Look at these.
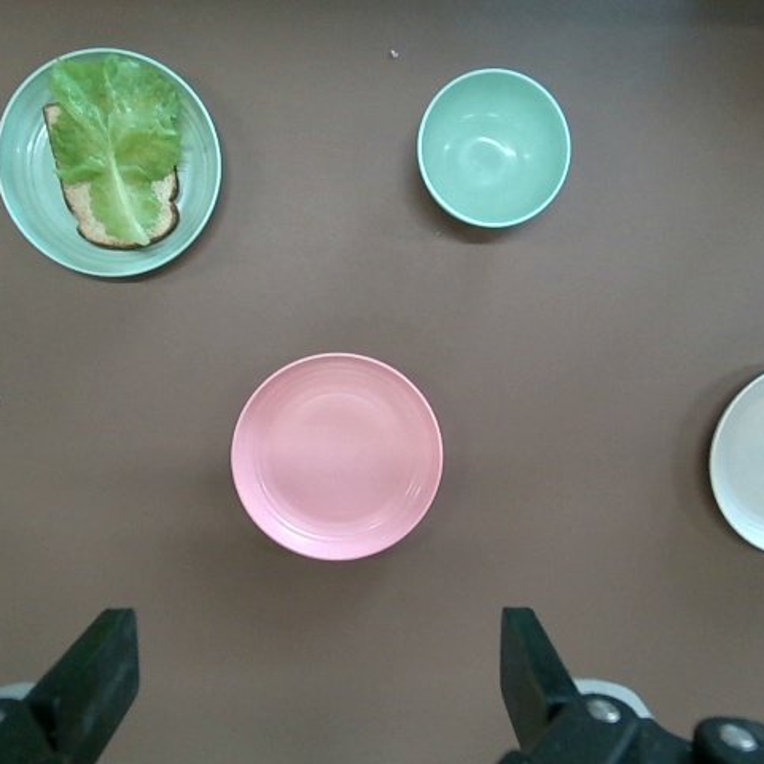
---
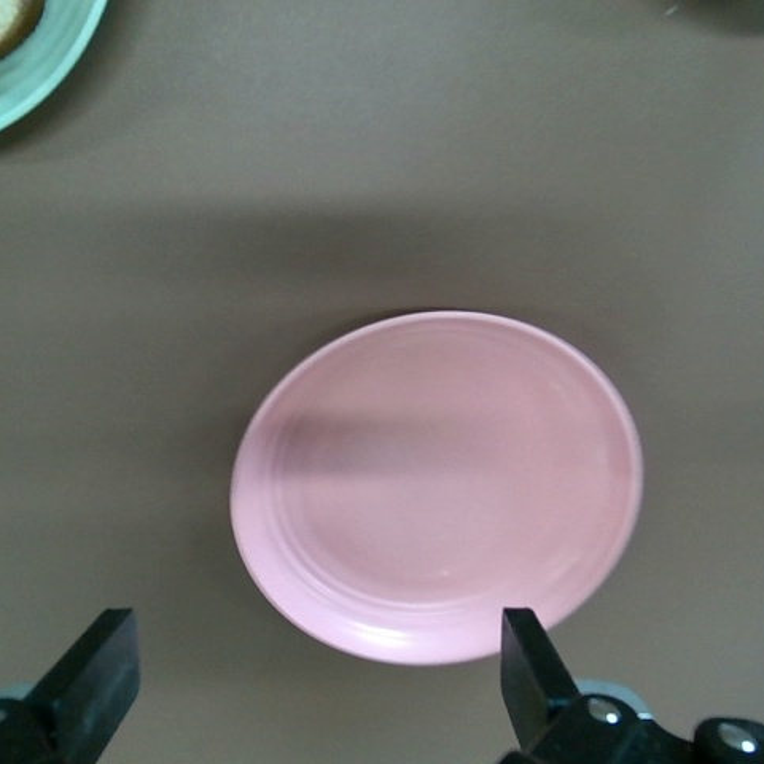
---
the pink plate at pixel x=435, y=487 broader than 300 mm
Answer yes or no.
No.
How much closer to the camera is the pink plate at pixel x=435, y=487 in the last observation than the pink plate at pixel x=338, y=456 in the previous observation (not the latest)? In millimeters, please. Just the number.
279
